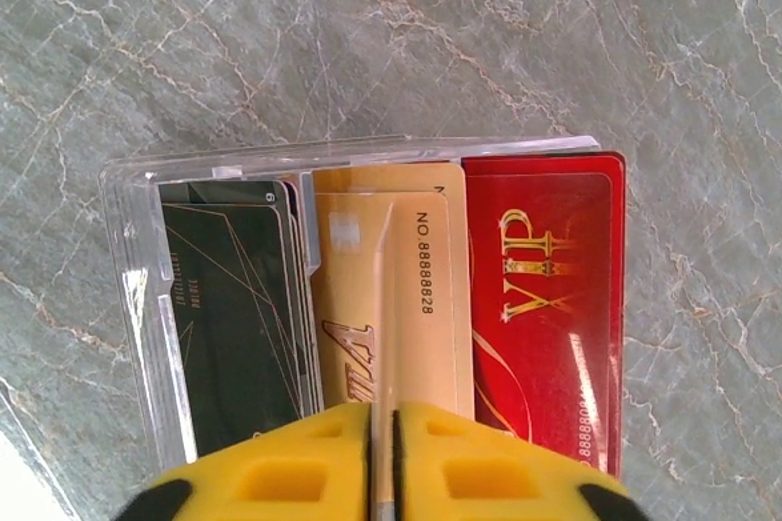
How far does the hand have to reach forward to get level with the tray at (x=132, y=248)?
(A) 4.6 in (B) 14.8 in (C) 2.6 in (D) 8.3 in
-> C
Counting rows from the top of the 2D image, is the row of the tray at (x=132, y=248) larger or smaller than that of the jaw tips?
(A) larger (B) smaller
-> B
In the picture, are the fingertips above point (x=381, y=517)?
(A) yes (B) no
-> A
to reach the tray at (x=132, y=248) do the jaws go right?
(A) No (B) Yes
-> A
